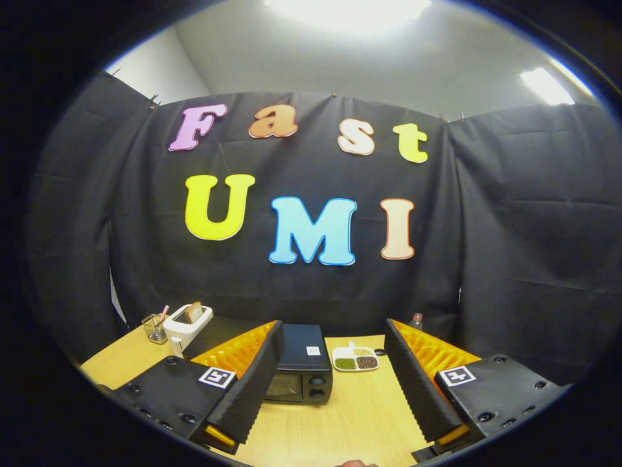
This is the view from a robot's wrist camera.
Seen from the camera, the surface at [304, 382] lies at a depth of 33 cm.
Seen from the camera, the surface at [398, 292] lies at a depth of 65 cm.
Seen from the camera, the surface at [247, 161] lies at a depth of 60 cm.
Seen from the camera, the surface at [305, 185] lies at a depth of 62 cm.
Seen from the camera, the surface at [305, 179] lies at a depth of 62 cm.
Seen from the camera, the surface at [421, 237] lies at a depth of 67 cm.
The estimated distance from the surface at [304, 382] to the surface at [247, 161] is 69 cm.
